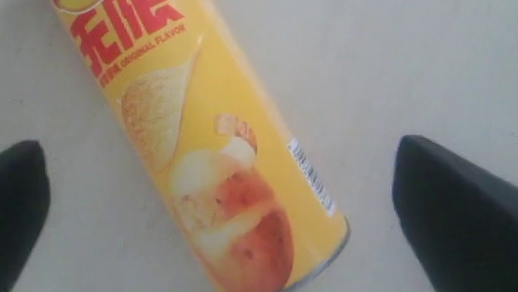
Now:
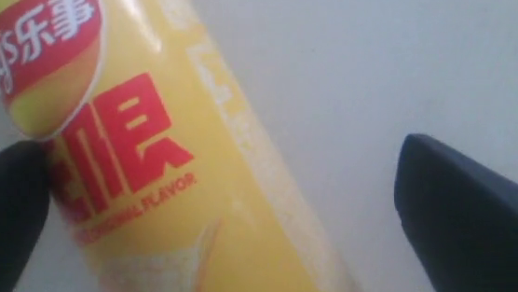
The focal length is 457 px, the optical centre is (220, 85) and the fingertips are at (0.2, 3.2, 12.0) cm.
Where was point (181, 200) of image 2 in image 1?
[178, 38]
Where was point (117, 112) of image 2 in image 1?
out of view
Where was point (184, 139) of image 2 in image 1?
[177, 6]
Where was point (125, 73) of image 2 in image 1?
out of view
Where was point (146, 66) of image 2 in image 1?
out of view
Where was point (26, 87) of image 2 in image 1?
out of view
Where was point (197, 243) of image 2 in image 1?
[188, 61]
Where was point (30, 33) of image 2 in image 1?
out of view
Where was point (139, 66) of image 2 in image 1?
out of view
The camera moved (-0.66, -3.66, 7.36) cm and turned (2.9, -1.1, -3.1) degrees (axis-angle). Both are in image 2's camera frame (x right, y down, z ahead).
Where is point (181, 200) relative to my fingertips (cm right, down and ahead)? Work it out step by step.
Match in image 1: (178, 38)
Lens distortion: small
Corrected for the turn = (178, 38) rotated by (-2.9, 1.1, 3.1) degrees = (189, 59)
Disparity in y = 59 − 200 = -141 px
Pixels from centre = 59 − 85 = -26 px
Depth = (focal length × move down − pixels from centre × move ahead) ÷ disparity = (457 × (-3.66) − (-26) × 7.36) ÷ (-141) = (-1672.62 − (-191.36)) ÷ (-141) = -1481.26 ÷ (-141) = 10.5 cm
Right of the camera = (x − centre x) × depth ÷ focal length = (181 − 220) × 10.5 ÷ 457 = -0.9 cm
Down from the camera = (y − centre y) × depth ÷ focal length = (200 − 85) × 10.5 ÷ 457 = 2.6 cm
From the fingertips = (right, down, depth) − fingertips = (-0.9, 2.6, 10.5) − (0.2, 3.2, 12.0) = (-1.1, -0.6, -1.5) cm
Would closing now pinch that exact spot? maybe
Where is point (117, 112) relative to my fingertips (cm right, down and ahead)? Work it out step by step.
Match in image 1: out of view, so can't triangulate
Depth ≈ 10.5 cm
Right of the camera = (x − centre x) × depth ÷ focal length = (117 − 220) × 10.5 ÷ 457 = -2.4 cm
Down from the camera = (y − centre y) × depth ÷ focal length = (112 − 85) × 10.5 ÷ 457 = 0.6 cm
From the fingertips = (right, down, depth) − fingertips = (-2.4, 0.6, 10.5) − (0.2, 3.2, 12.0) = (-2.6, -2.6, -1.5) cm
Would closing now pinch that exact spot? no
